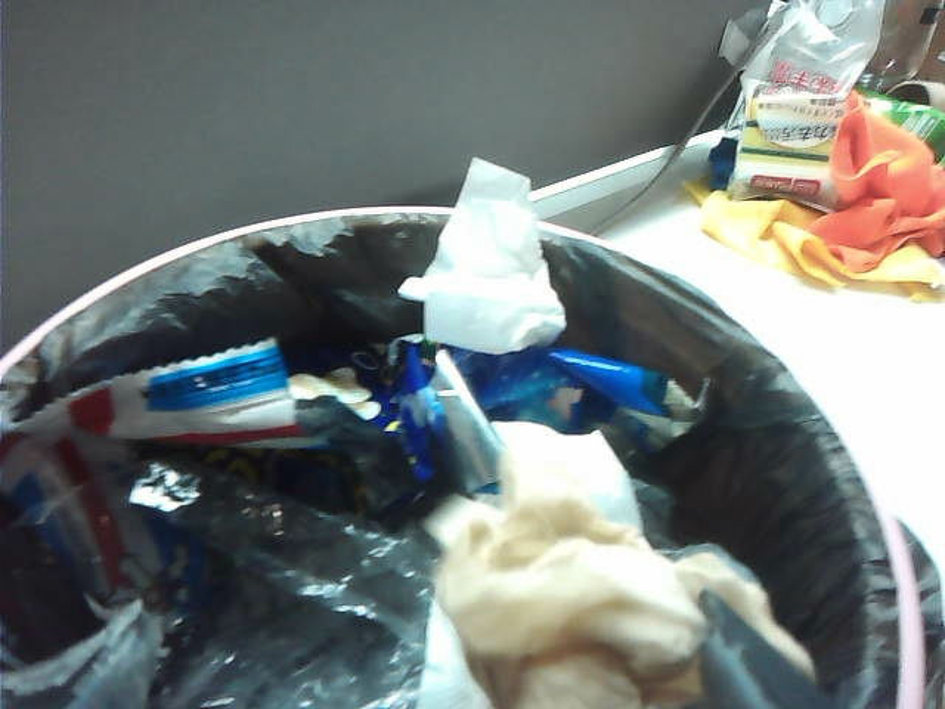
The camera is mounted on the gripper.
Operator: L/R offset to the trash can from the tips, in centimetres?
Robot: right 9.2
Operator: Can you tell how far the trash can is from the camera, in centimetres? Number only.
Robot: 20.4
